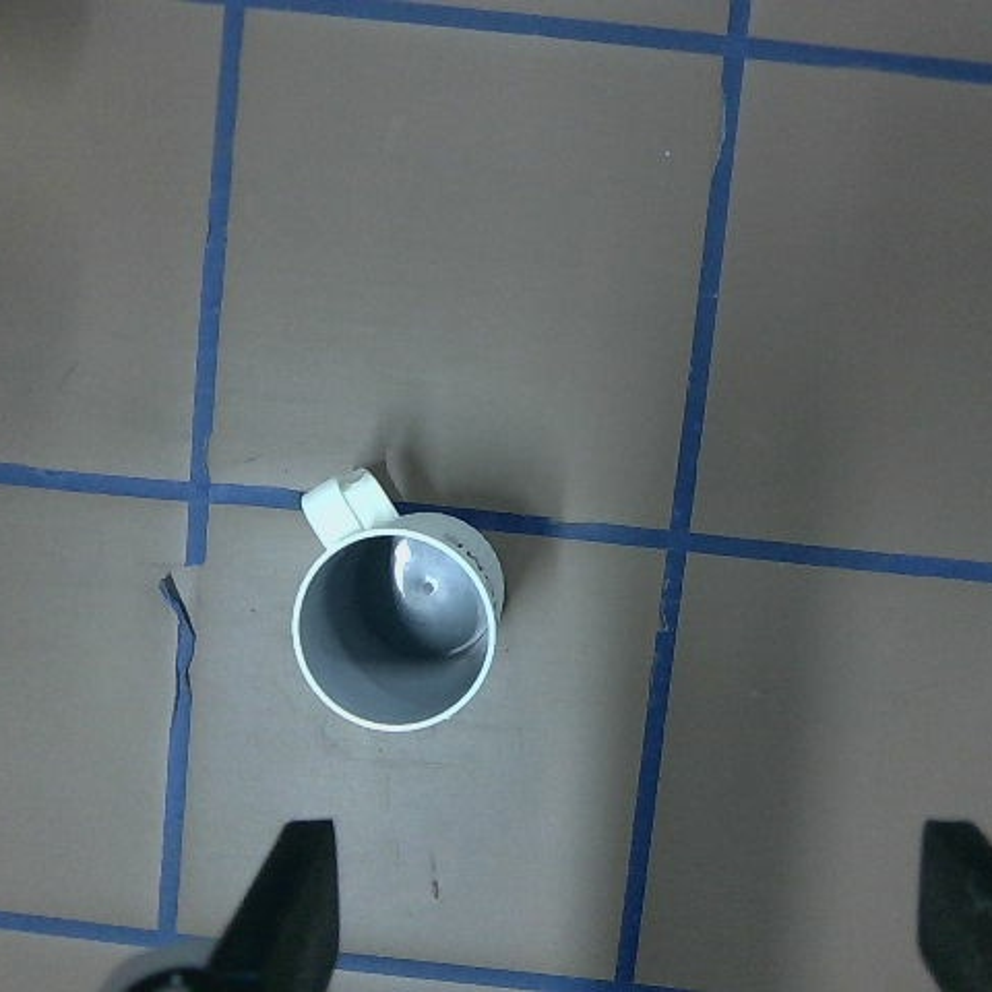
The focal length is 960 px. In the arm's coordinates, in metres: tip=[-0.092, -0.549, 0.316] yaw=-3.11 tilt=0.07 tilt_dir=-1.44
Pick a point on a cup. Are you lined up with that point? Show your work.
Cup: at (401, 598)
Spot straight below the gripper: (582, 586)
Gap right in the image ~ -0.090 m
Gap up in the image ~ -0.003 m
Image right, in the arm's axes = (cos(yaw), sin(yaw)) = (cos(-3.11), sin(-3.11)) = (-1.000, -0.032)
Image up, in the arm's axes = (-sin(yaw), cos(yaw)) = (0.032, -1.000)
Move = gap right * image right + gap up * image up = -0.090 * (-1.000, -0.032) + (-0.003) * (0.032, -1.000) = (0.090, 0.006) m
New position = tip + move = (-0.092, -0.549) + (0.090, 0.006) = (-0.002, -0.543) m
Length of the move = sqrt(0.090**2 + 0.006**2) = 0.090 m
Lined up (within 0.02 m)? 0.090 >= 0.02, so no
